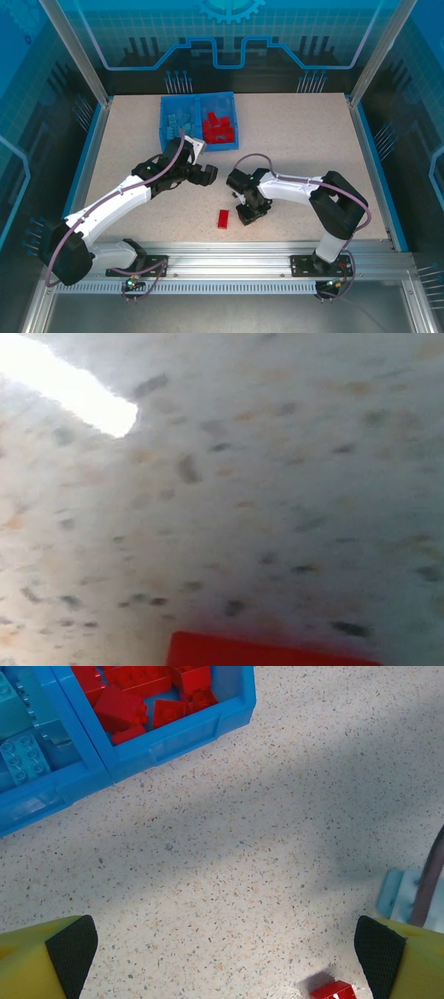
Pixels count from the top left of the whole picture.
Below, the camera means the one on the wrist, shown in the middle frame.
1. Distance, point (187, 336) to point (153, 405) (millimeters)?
My estimate is 10mm.
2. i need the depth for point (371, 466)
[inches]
Maybe 2.8in.
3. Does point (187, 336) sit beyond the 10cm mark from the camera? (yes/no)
No
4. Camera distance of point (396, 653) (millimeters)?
Roughly 84mm.
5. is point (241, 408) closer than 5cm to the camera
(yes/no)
No
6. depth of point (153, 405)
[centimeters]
Point (153, 405) sits about 7.3cm away.
